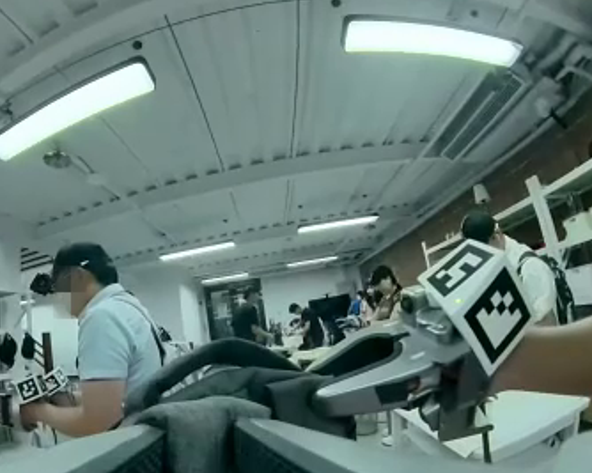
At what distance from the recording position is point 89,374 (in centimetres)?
43.2

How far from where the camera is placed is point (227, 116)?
7.072 feet

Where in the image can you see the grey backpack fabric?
(210,466)

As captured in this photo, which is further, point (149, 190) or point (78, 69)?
point (149, 190)

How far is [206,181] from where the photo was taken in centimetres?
282.5

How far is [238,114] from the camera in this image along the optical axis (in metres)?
2.17

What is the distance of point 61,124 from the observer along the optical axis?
3.781 ft

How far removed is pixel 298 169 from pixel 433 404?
9.446ft

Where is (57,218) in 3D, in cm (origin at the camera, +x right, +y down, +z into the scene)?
(-295.6, -38.3, 256.6)

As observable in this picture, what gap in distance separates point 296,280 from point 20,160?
15.310 feet

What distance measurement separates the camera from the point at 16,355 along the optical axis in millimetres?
1403

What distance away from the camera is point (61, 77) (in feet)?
3.92

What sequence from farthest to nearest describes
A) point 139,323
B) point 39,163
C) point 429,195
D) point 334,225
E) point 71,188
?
point 429,195, point 334,225, point 71,188, point 39,163, point 139,323

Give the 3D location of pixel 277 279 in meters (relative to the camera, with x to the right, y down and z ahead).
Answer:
(-0.342, 0.812, 5.197)

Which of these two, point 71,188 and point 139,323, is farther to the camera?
point 71,188

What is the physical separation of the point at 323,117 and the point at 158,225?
2.63 meters

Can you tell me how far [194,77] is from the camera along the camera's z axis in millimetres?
1686

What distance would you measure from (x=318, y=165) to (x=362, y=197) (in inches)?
67.80
